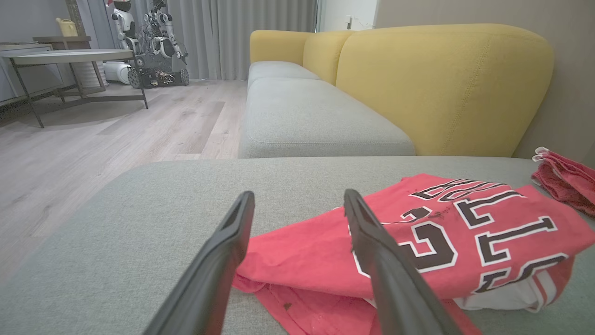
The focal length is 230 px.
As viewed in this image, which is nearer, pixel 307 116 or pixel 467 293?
pixel 467 293

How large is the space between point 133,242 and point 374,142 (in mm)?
641

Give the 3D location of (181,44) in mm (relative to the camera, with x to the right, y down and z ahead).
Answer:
(-1585, -1825, 3035)

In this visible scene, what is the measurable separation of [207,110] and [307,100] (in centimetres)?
142.1

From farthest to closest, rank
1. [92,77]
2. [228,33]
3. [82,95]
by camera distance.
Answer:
1. [228,33]
2. [92,77]
3. [82,95]

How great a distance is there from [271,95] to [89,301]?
0.955 meters

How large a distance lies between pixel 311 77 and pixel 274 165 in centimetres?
149.7

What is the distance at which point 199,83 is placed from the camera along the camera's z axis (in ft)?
10.318

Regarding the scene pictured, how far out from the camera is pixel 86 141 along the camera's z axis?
1.333 m

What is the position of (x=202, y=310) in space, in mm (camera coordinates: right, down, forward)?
(-24, 33, 56)

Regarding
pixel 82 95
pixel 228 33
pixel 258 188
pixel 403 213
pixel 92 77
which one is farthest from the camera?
pixel 228 33

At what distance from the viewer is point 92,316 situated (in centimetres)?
19.2

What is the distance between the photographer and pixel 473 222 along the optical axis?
188mm

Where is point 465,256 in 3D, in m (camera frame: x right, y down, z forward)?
(0.134, 0.063, 0.177)

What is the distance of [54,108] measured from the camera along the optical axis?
1.800 m

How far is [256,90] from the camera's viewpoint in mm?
1175

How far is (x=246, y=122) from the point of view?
2.621 ft

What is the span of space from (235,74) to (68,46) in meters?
1.953

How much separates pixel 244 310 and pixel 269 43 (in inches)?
115.08

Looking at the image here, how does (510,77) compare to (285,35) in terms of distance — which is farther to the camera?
(285,35)

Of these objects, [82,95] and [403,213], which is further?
[82,95]

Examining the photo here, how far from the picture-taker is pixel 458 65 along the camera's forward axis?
62.7cm

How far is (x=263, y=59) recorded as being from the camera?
2.676 meters
